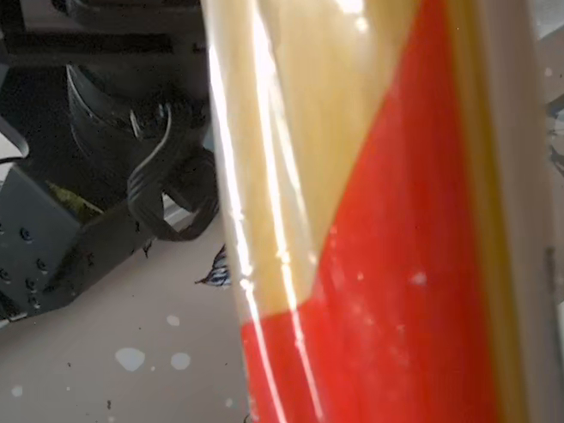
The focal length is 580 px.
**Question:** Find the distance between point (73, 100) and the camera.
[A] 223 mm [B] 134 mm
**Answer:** [A]

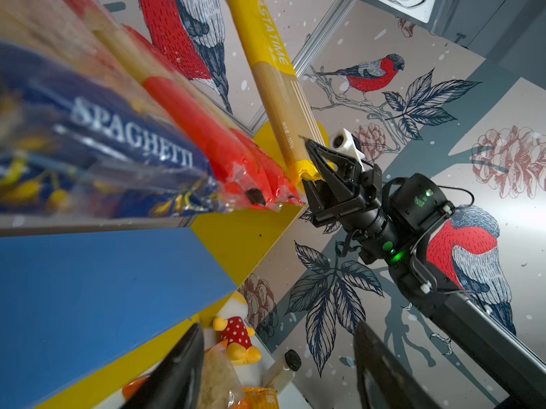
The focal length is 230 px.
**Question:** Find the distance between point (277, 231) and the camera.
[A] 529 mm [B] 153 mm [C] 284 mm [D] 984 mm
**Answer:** [A]

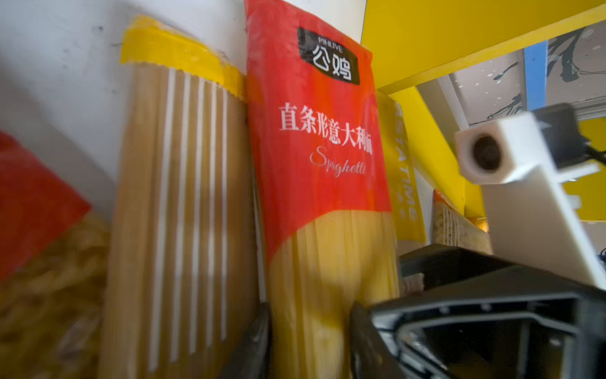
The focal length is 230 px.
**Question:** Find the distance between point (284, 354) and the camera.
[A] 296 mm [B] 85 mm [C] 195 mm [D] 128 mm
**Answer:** [B]

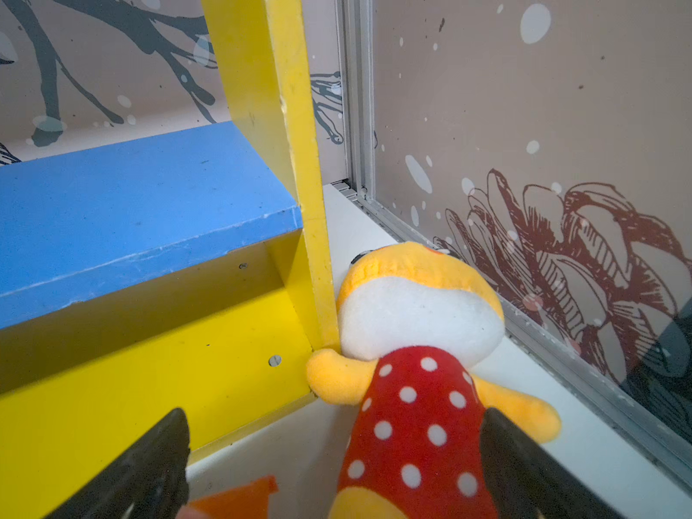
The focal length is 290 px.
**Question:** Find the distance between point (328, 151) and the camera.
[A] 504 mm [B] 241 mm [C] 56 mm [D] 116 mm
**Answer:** [A]

